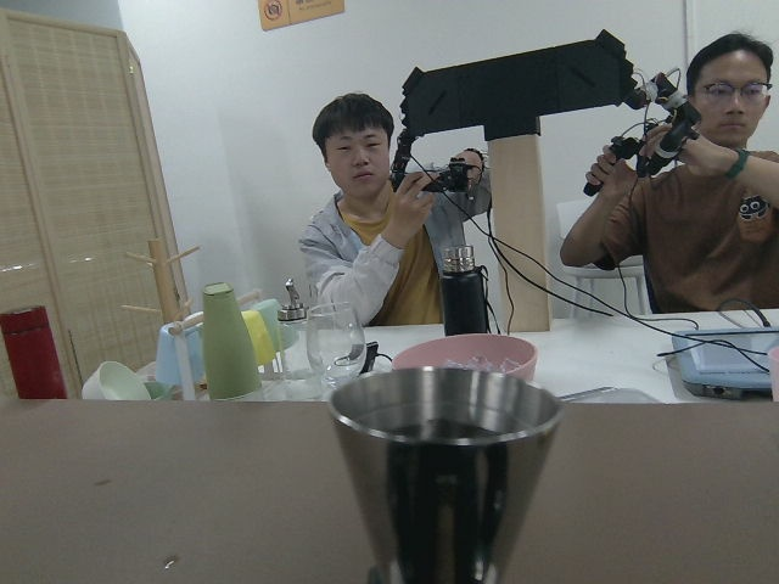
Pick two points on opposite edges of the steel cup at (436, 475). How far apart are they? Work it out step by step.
Actual size: about 7.5 cm
Opposite edges: (351, 475), (539, 475)
Size in the image = 539 - 351 = 188 px
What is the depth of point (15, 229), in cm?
150.7
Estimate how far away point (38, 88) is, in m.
1.595
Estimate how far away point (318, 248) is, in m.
1.449
